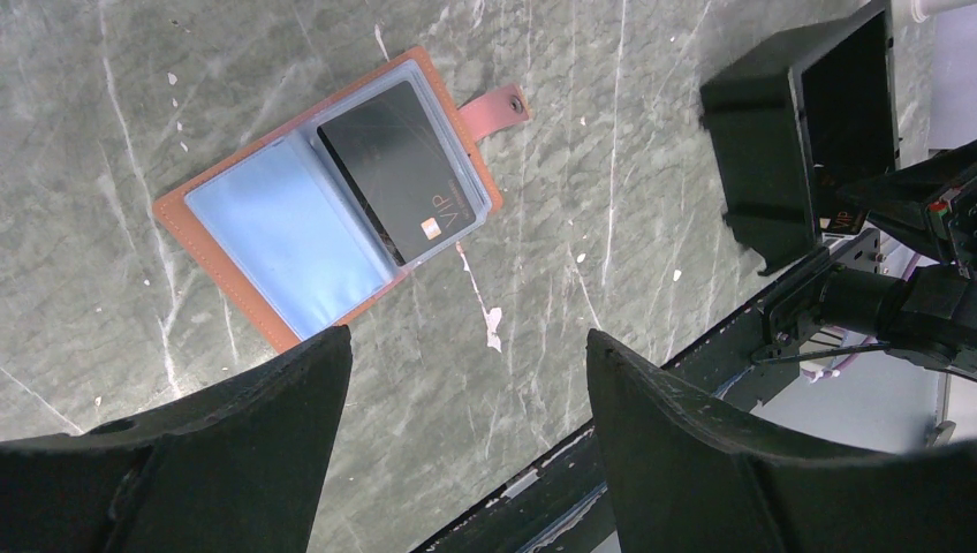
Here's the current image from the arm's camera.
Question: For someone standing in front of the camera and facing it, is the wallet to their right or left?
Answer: right

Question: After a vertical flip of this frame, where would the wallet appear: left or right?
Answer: left

